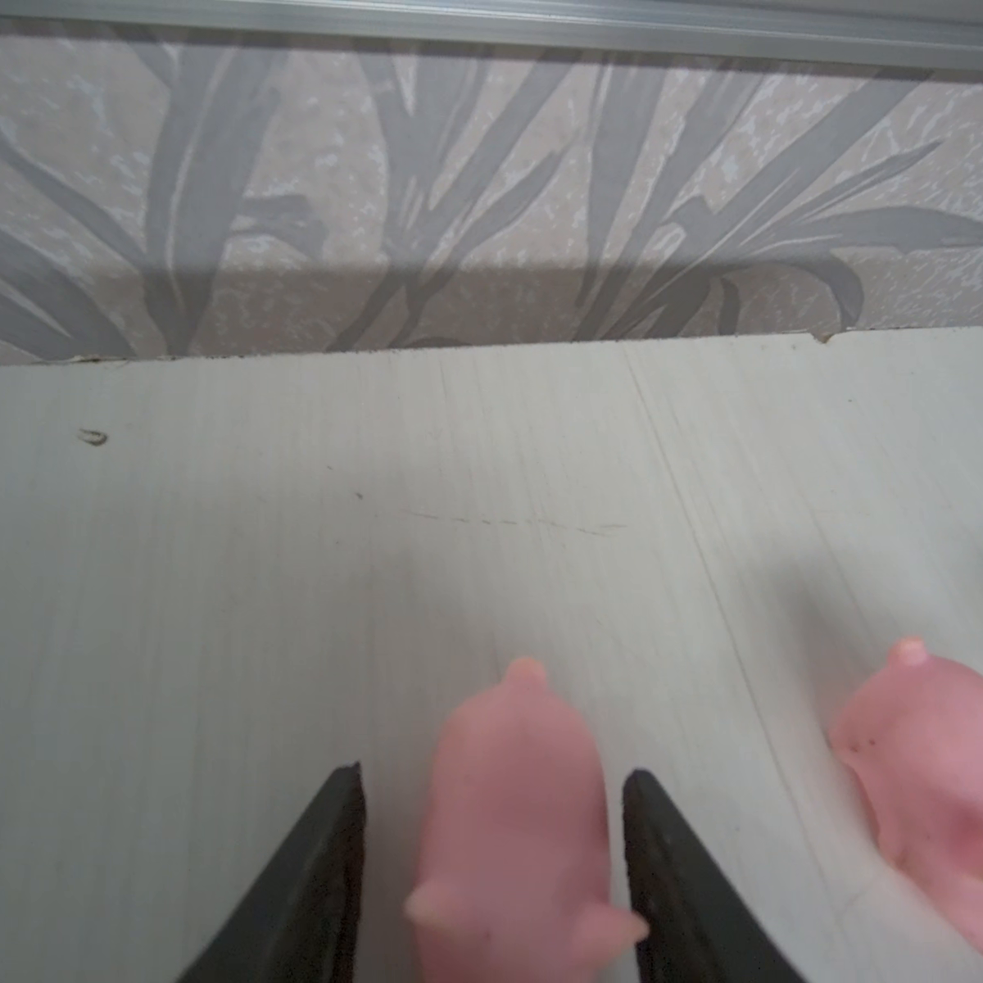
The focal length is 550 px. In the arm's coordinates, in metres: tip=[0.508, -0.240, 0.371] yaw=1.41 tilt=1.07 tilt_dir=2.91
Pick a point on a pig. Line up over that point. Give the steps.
Pig: pixel (516, 817)
Going straight down, the gripper lands at: (495, 807)
Gap right in the image: about 0.001 m
Gap up in the image: about -0.003 m
Image right, in the arm's axes = (cos(yaw), sin(yaw)) = (cos(1.41), sin(1.41)) = (0.160, 0.987)
Image up, in the arm's axes = (-sin(yaw), cos(yaw)) = (-0.987, 0.160)
Move = gap right * image right + gap up * image up = 0.001 * (0.160, 0.987) + (-0.003) * (-0.987, 0.160) = (0.003, 0.001) m
Target = tip + move = (0.508, -0.240) + (0.003, 0.001) = (0.511, -0.239) m
Length of the move = sqrt(0.003^2 + 0.001^2) = 0.003 m
Lined up already (within 0.02 m)? 0.003 < 0.02, so yes
